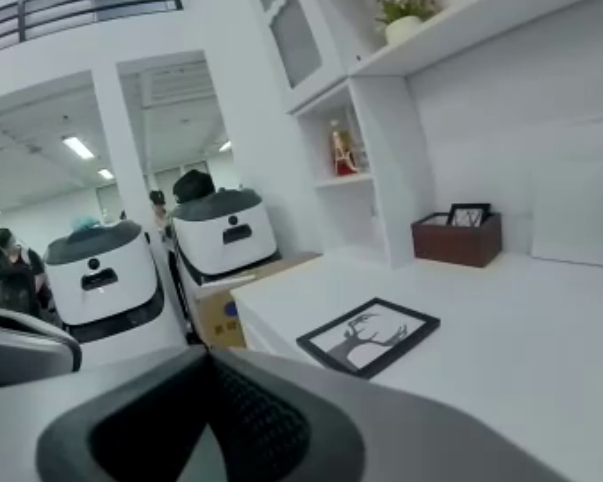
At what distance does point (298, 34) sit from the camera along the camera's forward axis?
67.2cm

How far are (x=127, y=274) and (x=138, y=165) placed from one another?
1.142 meters

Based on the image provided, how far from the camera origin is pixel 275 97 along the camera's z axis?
1.317 metres

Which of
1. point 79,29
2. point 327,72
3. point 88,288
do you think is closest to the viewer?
point 327,72

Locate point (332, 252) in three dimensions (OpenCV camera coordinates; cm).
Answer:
(10.9, 4.1, 97.4)

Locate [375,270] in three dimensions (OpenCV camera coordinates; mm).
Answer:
(203, 80, 766)

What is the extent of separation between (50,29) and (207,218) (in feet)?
8.100

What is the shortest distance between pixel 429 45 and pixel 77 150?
3904mm

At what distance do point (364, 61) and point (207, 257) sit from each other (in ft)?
3.676

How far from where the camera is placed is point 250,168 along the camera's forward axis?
189.6 cm

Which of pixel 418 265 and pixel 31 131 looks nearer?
pixel 418 265

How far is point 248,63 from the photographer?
4.649 ft

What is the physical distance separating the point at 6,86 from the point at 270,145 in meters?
2.289

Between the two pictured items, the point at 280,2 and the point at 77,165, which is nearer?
the point at 280,2

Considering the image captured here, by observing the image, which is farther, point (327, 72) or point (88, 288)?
point (88, 288)

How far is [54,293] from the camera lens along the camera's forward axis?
0.871 m

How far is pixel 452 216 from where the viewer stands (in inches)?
29.86

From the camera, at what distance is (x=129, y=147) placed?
1.711 metres

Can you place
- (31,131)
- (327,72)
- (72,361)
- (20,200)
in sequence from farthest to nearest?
(20,200), (31,131), (327,72), (72,361)

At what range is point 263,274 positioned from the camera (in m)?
1.180

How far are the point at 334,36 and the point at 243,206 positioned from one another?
3.207 ft

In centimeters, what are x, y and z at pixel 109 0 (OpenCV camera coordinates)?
(-163.9, -232.7, 152.8)

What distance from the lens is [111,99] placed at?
5.208ft
